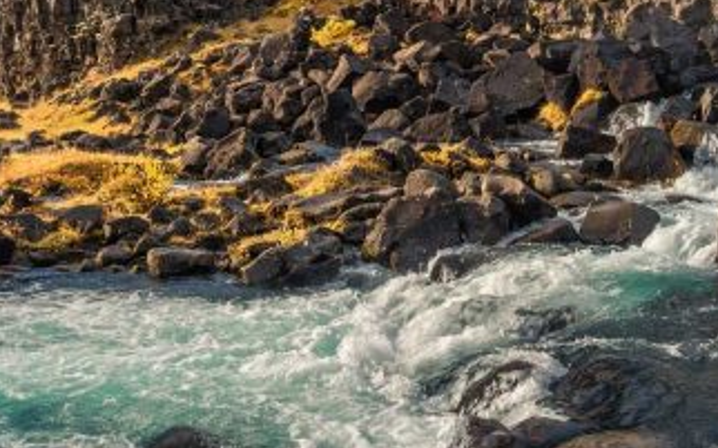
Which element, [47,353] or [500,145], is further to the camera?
[500,145]

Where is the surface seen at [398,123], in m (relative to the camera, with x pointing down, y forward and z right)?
(-4.72, 40.47, 1.88)

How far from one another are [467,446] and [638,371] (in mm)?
4248

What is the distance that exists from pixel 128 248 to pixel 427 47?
26785mm

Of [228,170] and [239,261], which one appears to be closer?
[239,261]

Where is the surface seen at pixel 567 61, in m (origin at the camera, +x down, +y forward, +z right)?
(-8.29, 43.11, 10.65)

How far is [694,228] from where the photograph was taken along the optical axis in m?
22.1

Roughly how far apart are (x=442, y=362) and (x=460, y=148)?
19.4 metres

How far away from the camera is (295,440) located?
44.4ft

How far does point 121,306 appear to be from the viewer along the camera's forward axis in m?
21.7

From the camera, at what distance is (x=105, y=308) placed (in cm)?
2154

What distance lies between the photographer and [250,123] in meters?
42.0

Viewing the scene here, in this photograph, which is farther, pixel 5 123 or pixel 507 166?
pixel 5 123

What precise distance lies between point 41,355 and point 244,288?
5406mm

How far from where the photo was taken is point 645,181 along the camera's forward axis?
96.7 feet

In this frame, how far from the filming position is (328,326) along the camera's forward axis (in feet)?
62.0

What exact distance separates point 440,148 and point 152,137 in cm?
1937

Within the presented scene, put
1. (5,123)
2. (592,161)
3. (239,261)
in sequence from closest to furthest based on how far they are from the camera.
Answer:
(239,261) → (592,161) → (5,123)

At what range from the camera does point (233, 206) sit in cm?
2866

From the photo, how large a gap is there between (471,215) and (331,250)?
385cm

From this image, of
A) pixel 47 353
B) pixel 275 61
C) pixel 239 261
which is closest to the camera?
pixel 47 353

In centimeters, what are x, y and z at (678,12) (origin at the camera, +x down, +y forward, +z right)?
(-1428, 5603, 2165)

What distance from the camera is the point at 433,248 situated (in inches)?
893
